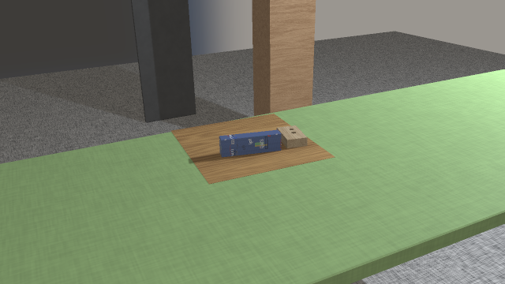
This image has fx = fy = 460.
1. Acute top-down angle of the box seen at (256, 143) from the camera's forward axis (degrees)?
77
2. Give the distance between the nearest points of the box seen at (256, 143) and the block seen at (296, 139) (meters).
0.016
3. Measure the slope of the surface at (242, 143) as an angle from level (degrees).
90
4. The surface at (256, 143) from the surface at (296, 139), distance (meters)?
0.094
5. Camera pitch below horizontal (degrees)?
23
